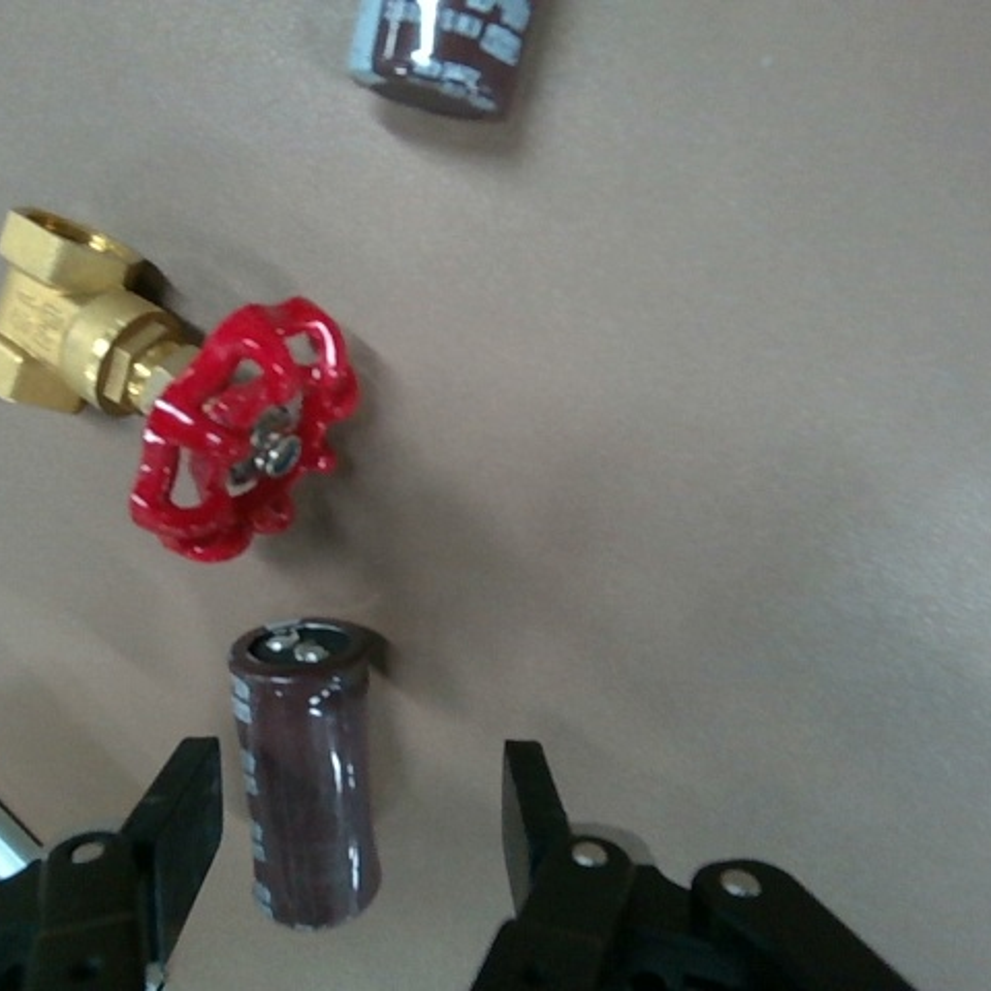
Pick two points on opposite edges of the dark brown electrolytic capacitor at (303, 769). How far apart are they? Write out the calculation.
Real span ≈ 6.6 cm
Edge pixels: (298, 925), (308, 618)
Span in pixels = sqrt((308 - 298)^2 + (925 - 618)^2) = 307 px
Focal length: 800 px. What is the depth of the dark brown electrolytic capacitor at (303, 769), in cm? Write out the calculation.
Depth = focal length * real span / span in pixels = 800 * 6.6 / 307 = 17.2 cm
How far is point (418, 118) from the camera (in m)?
0.15
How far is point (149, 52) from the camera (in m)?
0.16
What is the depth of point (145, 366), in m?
0.15
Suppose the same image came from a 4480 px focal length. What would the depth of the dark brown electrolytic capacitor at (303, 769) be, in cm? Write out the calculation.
Depth = focal length * real span / span in pixels = 4480 * 6.6 / 307 = 96.3 cm
